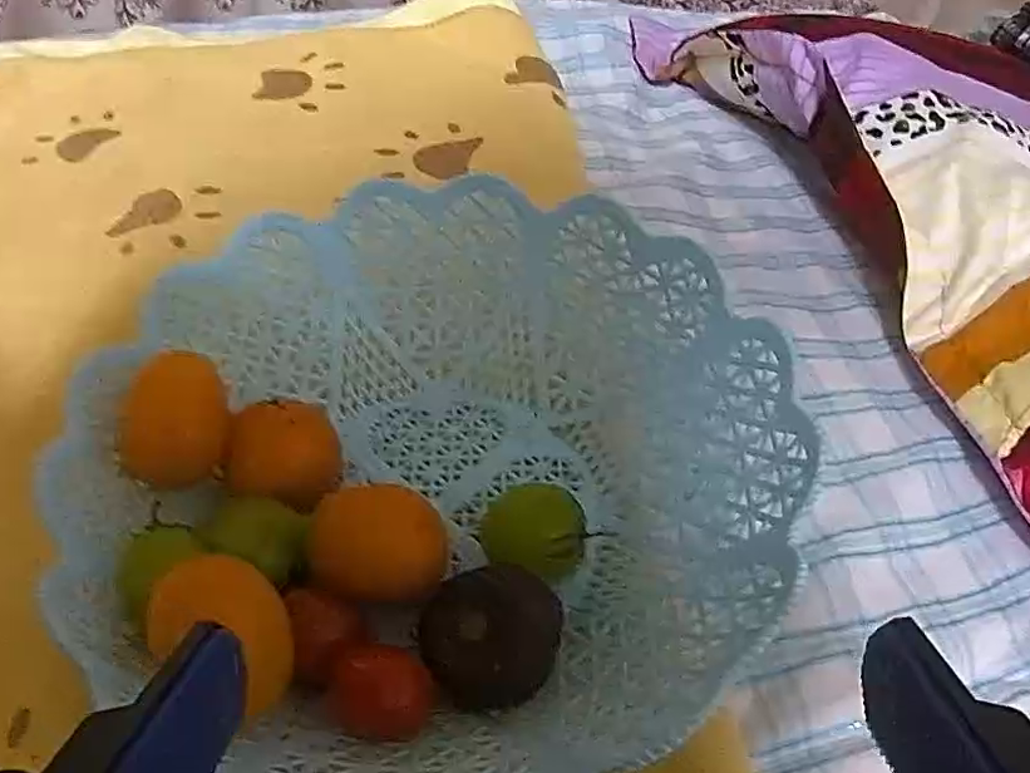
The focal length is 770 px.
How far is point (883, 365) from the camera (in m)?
0.325
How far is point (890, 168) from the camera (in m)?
0.345
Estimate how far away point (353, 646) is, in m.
0.183
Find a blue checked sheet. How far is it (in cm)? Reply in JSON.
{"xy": [907, 528], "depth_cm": 25.5}
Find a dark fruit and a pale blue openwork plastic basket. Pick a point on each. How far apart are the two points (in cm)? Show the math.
Dark fruit: at (489, 635), depth ≈ 18.4 cm
Pale blue openwork plastic basket: at (482, 341), depth ≈ 27.8 cm
Difference across the image ≈ 8.1 cm
Depth difference = 27.8 - 18.4 = 9.4 cm
Total distance = sqrt(difference across the image^2 + depth difference^2) = sqrt(8.1^2 + 9.4^2) = 12.4 cm
